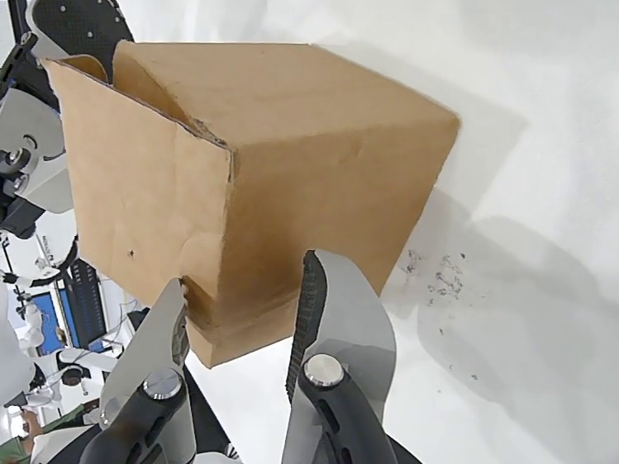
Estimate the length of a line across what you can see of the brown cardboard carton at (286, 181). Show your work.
True span ~ 12.7 cm
Edges: (78, 220), (449, 152)
Span in the image = sqrt((449 - 78)**2 + (220 - 152)**2) = 377 px
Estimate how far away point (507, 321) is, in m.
0.118
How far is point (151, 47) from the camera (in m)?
0.119
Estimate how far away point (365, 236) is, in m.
0.126
